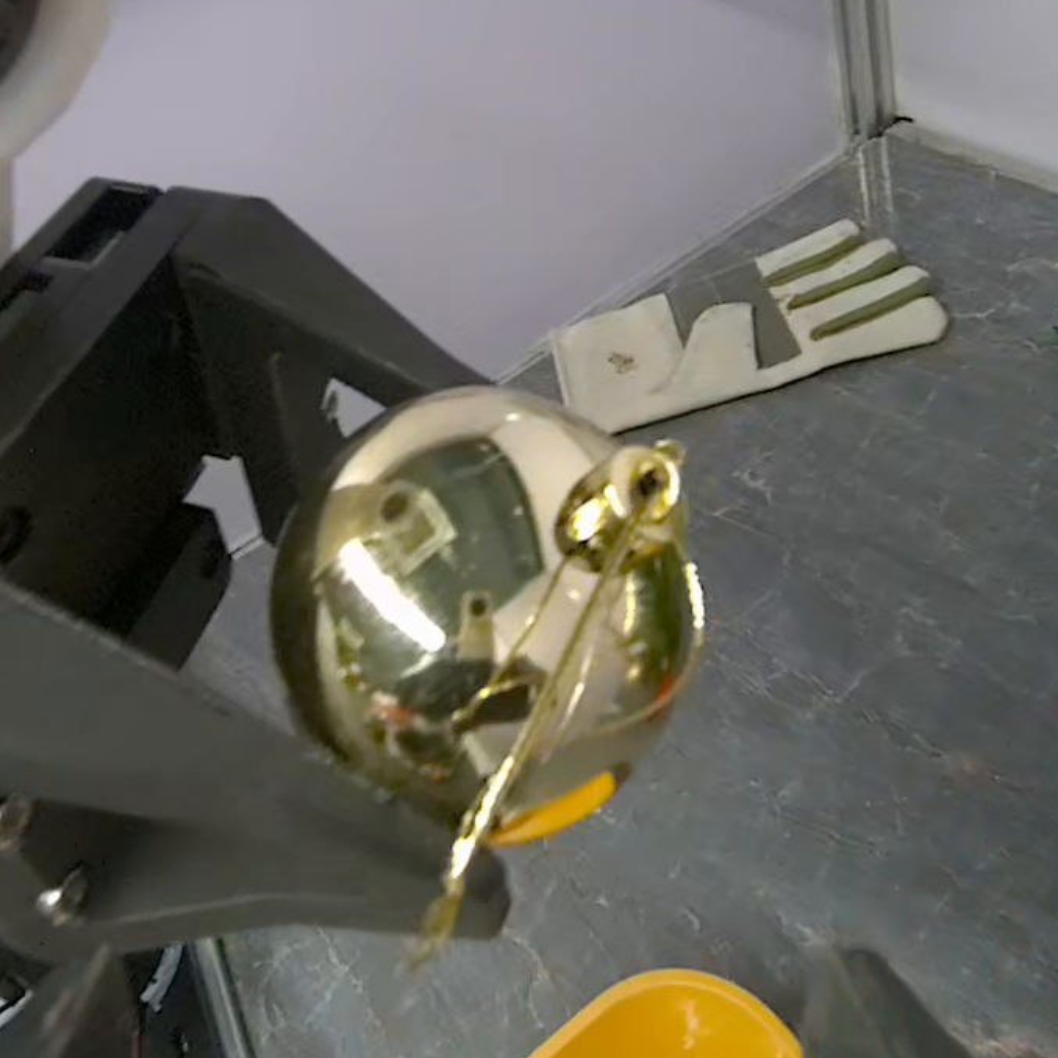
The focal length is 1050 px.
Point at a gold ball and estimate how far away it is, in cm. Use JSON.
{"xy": [444, 547], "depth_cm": 12.6}
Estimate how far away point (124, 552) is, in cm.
17.3
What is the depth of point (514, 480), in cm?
12.8
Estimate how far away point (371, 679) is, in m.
0.125
